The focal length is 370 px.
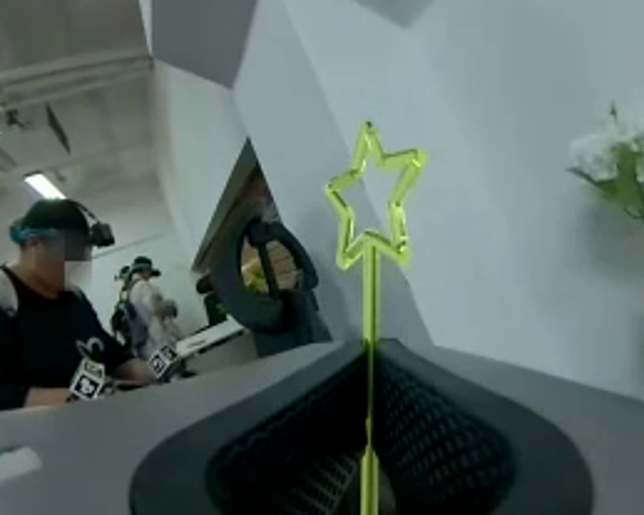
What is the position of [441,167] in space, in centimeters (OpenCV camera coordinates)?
(17.1, -12.5, 50.9)

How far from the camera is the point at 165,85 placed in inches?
86.94

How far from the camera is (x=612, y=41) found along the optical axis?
0.905ft

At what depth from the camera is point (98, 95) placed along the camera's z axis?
303.8cm

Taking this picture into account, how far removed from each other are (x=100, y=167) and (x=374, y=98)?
484.2 cm

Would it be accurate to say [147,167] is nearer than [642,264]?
No

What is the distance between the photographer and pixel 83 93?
2913mm

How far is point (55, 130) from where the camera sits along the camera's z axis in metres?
3.112

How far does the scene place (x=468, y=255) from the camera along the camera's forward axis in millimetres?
505

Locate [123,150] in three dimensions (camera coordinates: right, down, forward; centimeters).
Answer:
(-243.7, -118.6, 420.9)

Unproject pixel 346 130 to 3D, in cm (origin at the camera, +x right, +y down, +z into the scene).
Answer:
(3.1, -16.3, 46.6)

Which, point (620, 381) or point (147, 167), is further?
point (147, 167)

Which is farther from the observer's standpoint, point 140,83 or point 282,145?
point 140,83

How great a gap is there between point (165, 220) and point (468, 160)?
525.9 cm

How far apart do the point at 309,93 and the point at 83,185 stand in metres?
5.191

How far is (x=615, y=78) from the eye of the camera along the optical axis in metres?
0.294

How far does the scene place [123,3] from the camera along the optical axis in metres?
2.106

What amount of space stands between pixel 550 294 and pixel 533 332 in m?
0.068

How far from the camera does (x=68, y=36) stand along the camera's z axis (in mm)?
2175

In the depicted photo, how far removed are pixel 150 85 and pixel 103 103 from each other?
619 mm

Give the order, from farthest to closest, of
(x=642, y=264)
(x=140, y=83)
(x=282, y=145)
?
1. (x=140, y=83)
2. (x=282, y=145)
3. (x=642, y=264)

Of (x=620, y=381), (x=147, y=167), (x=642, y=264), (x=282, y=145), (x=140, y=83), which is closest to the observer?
(x=642, y=264)

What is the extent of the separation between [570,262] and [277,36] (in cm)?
55.1
